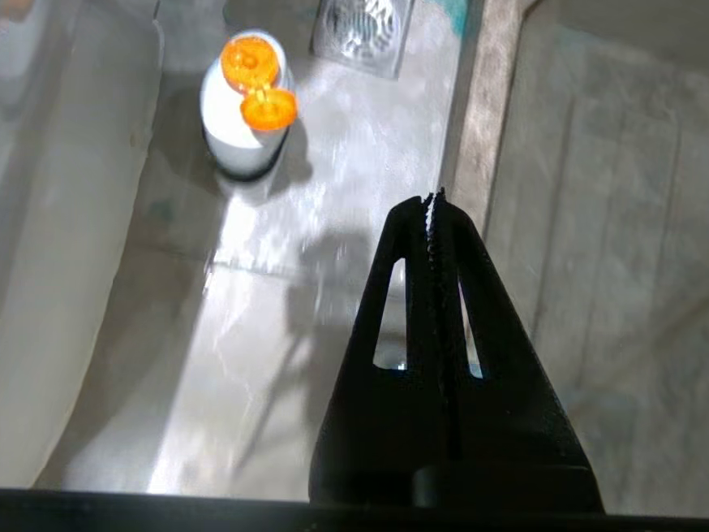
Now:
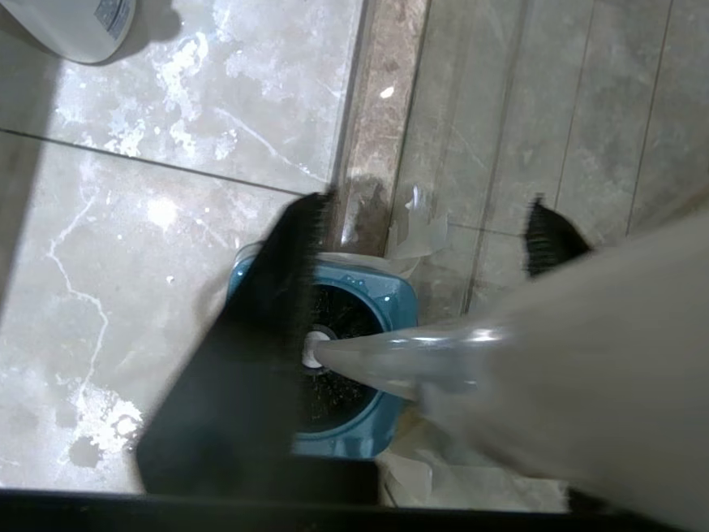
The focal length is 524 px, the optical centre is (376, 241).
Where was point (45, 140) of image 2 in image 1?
[213, 260]
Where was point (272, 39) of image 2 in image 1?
[377, 181]
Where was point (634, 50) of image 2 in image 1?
[651, 180]
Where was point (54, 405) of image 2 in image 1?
[212, 461]
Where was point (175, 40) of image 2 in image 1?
[308, 183]
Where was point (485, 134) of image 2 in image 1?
[536, 249]
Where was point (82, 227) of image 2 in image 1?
[237, 325]
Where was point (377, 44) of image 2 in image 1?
[459, 189]
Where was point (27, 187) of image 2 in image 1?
[200, 295]
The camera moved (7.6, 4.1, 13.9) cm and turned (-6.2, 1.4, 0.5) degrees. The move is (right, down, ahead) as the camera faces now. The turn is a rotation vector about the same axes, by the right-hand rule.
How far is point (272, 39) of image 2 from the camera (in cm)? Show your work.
Same point in image 1: (377, 181)
Lens distortion: small
With the camera's turn undone = (377, 181) rotated by (6.2, -1.4, -0.5) degrees = (363, 123)
Parallax in x = 363 − 272 = 91 px
Pixels from centre = 363 − 376 = -13 px
Depth = (focal length × move right − pixels from centre × move ahead) / parallax = (524 × 7.6 − (-13) × 13.9) / 91 = (3982.4 − (-180.7)) / 91 = 4163.1 / 91 = 45.7 cm
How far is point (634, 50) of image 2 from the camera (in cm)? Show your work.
Same point in image 1: (651, 180)
Lens distortion: small
With the camera's turn undone = (651, 180) rotated by (6.2, -1.4, -0.5) degrees = (639, 120)
Parallax in y = 120 − 50 = 70 px
Pixels from centre = 120 − 241 = -121 px
Depth = (focal length × move down − pixels from centre × move ahead) / parallax = (524 × 4.1 − (-121) × 13.9) / 70 = (2148.4 − (-1681.9)) / 70 = 3830.3 / 70 = 54.7 cm
